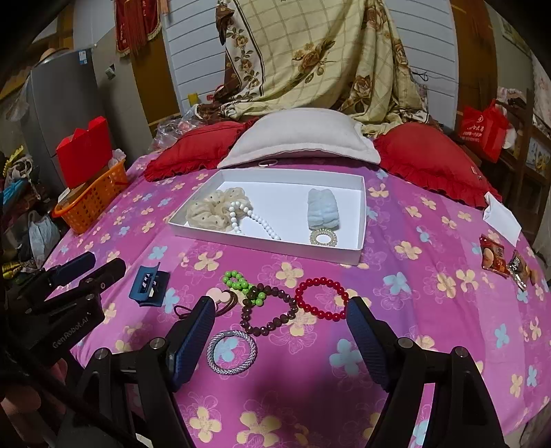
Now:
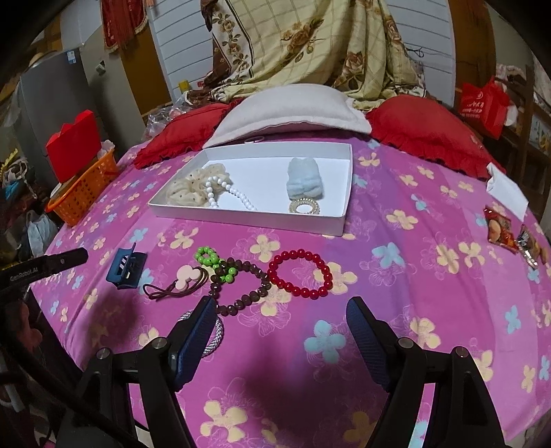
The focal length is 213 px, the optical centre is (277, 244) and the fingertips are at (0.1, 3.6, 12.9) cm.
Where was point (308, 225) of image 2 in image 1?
[328, 255]
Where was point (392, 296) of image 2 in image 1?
[400, 319]
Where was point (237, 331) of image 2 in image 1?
[269, 349]
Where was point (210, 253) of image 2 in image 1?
[239, 277]
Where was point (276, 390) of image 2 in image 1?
[305, 399]
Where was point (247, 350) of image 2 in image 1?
[278, 366]
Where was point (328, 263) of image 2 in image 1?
[346, 290]
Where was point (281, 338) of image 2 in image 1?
[308, 355]
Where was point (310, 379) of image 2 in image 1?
[335, 389]
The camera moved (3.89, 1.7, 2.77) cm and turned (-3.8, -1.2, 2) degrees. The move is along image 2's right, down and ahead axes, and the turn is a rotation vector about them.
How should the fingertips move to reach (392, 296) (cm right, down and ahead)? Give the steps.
Same point in image 1: (400, 319)
Lens distortion: too large to triangulate
Estimated depth ≈ 18.5 cm
Right of the camera ≈ 11.4 cm
Down from the camera ≈ 5.2 cm
Offset = (right, down, depth) - fingertips = (11.4, 5.2, 18.5) - (0.1, 3.6, 12.9) = (11.3, 1.6, 5.6) cm
Would closing now pinch that exact spot? no
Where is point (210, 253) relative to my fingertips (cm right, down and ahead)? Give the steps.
Same point in image 1: (239, 277)
Lens distortion: small
With the camera's turn undone = (239, 277) rotated by (3.8, 1.2, -2) degrees = (245, 264)
Shift in x = 245 - 210 = 35 px
Pixels from centre = 245 - 277 = -32 px
Depth = (focal length · move right - pixels from centre · move ahead) / shift = (213 · 3.89 - (-32) · 2.77) / 35 = (828.57 - (-88.64)) / 35 = 917.21 / 35 = 26.2 cm
Right of the camera ≈ -8.5 cm
Down from the camera ≈ 1.1 cm
Offset = (right, down, depth) - fingertips = (-8.5, 1.1, 26.2) - (0.1, 3.6, 12.9) = (-8.6, -2.5, 13.3) cm
Would closing now pinch that exact spot? no
